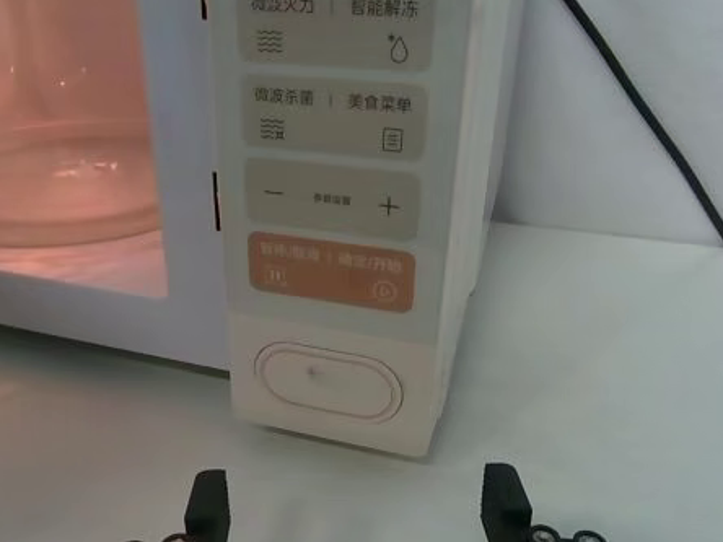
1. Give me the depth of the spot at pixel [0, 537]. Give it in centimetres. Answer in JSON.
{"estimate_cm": 22.4}
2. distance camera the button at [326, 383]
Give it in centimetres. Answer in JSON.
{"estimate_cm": 24.0}
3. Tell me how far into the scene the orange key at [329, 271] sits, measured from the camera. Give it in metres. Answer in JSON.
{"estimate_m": 0.219}
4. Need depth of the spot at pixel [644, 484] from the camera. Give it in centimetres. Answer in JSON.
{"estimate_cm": 26.4}
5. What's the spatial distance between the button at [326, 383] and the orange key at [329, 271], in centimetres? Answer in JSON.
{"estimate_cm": 4.7}
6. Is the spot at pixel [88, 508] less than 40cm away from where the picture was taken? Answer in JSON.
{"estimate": true}
